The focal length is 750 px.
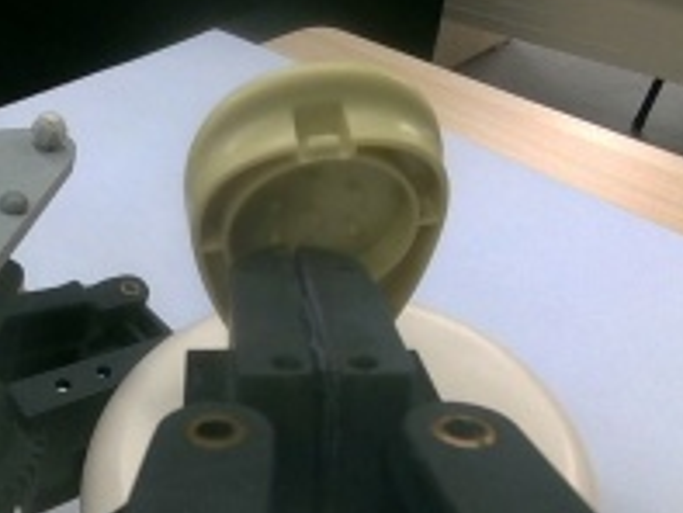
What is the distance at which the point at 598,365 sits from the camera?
0.946 feet

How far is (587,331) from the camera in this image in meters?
0.304

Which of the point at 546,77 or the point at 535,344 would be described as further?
the point at 546,77

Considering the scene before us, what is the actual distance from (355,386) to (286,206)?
3.2cm

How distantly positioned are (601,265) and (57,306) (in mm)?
244

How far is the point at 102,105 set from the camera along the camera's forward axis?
447 mm

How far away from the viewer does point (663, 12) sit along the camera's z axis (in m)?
1.393

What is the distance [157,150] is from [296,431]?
34.9 centimetres

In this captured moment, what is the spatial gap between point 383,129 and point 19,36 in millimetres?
698

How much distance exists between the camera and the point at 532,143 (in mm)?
460

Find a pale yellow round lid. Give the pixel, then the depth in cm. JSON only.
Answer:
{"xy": [320, 175], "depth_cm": 9.9}

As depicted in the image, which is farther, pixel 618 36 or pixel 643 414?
pixel 618 36

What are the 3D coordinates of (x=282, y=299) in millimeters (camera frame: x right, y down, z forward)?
(-7, 5, 92)

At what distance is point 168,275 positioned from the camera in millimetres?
321

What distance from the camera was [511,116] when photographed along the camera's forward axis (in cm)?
48.5

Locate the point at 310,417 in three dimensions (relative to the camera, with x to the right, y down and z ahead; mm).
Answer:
(-3, 17, 79)

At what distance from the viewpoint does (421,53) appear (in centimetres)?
130.7

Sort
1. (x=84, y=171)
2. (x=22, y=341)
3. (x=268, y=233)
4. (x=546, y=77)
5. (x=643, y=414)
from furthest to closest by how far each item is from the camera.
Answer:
(x=546, y=77) > (x=84, y=171) > (x=643, y=414) > (x=22, y=341) > (x=268, y=233)
